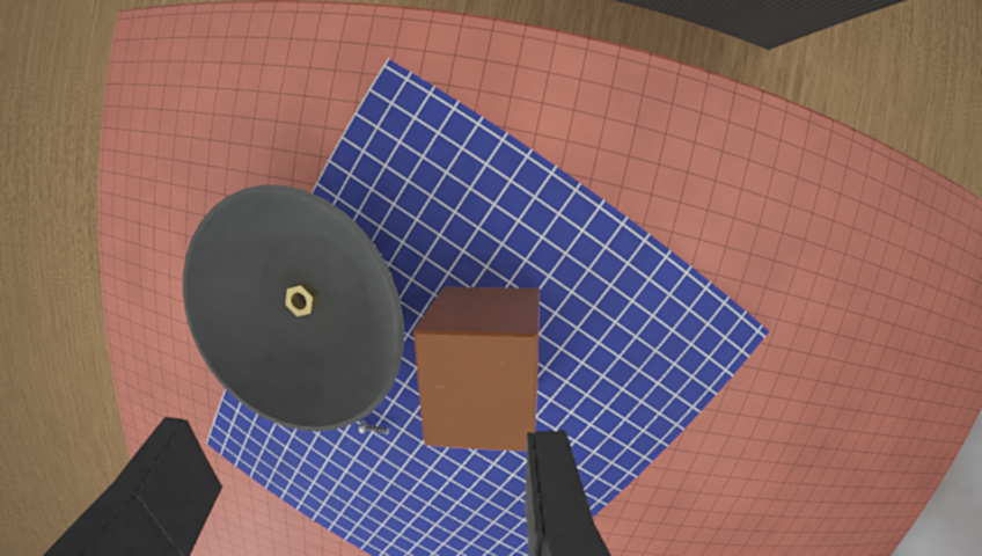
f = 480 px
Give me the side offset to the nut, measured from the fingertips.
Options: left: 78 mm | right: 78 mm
left: 78 mm
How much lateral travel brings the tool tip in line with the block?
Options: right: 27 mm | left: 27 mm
right: 27 mm
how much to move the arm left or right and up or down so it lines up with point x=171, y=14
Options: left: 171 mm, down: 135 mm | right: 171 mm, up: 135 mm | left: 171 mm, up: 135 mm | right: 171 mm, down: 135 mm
left: 171 mm, up: 135 mm
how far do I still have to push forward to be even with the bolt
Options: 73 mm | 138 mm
138 mm
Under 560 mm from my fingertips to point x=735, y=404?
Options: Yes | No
Yes
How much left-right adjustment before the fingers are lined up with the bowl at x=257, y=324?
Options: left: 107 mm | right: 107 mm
left: 107 mm
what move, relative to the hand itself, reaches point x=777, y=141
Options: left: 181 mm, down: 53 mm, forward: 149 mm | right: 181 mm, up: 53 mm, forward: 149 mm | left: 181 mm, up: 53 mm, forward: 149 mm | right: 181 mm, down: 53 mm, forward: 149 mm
right: 181 mm, up: 53 mm, forward: 149 mm
